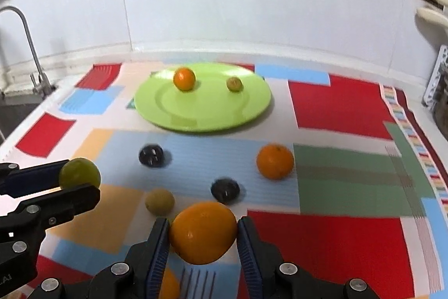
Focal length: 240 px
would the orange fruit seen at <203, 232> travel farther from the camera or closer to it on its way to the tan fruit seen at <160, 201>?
farther

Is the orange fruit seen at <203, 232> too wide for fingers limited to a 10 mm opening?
yep

